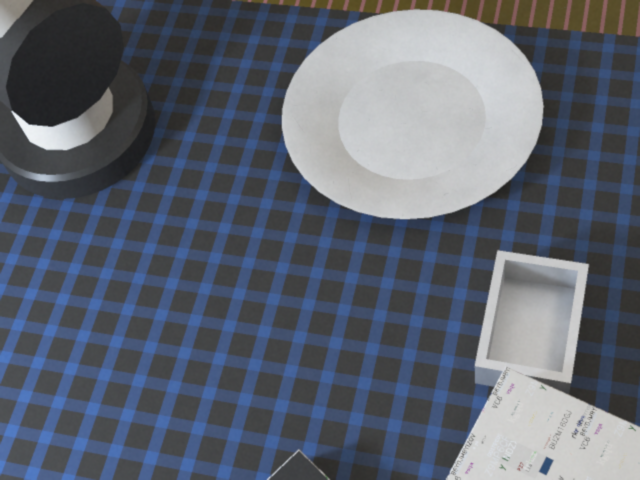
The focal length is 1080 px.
Estimate, in the real 3D scene, the distance from the tray seen at column 532, row 319 to the plate seen at column 412, row 114. Reply in plain English.
=> I'd say 0.218 m.
From this vantage point, how far off is the tray seen at column 532, row 319? Reply in plain English.
=> That's 0.822 m.
Order pixel column 388, row 181 and pixel column 604, row 421 by distance to the camera: which is closest? Reply in plain English.
=> It's pixel column 604, row 421.
Is pixel column 118, row 97 more remote from the camera than pixel column 538, row 418?
=> Yes.
